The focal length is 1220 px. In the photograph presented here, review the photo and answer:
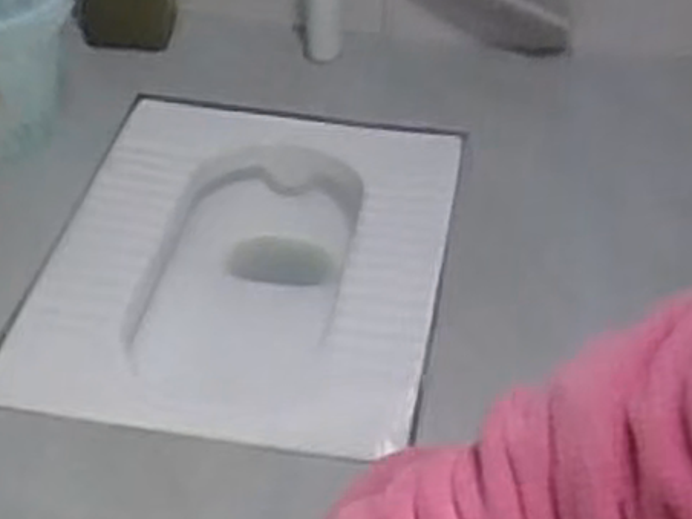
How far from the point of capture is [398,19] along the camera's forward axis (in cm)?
166.7

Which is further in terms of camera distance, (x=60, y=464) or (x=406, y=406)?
(x=406, y=406)

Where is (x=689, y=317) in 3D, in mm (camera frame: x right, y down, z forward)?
(102, 17, 363)

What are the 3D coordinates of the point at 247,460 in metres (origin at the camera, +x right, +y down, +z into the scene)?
(-0.093, 0.188, 1.147)

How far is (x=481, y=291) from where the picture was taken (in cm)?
136.7

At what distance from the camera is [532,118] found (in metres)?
1.604

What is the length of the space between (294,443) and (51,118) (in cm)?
53.7

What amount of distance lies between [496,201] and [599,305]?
0.635ft

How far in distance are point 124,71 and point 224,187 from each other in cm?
22.0

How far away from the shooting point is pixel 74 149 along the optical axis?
4.962ft

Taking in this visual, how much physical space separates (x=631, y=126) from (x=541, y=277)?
0.332 meters

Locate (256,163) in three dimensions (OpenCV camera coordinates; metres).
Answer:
(-0.115, -0.124, 1.555)

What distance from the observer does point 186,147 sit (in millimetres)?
1520

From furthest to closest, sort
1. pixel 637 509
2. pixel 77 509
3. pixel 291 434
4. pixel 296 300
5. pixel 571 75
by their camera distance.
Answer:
1. pixel 571 75
2. pixel 296 300
3. pixel 291 434
4. pixel 77 509
5. pixel 637 509

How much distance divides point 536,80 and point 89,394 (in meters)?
0.788

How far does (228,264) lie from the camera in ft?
4.903

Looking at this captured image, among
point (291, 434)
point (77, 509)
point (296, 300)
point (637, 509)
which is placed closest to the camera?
point (637, 509)

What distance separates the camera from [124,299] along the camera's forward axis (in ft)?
4.328

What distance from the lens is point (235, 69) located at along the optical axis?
5.387 feet

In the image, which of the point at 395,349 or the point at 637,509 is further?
the point at 395,349

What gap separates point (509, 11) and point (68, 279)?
2.313 ft

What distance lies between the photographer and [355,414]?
126.4 cm
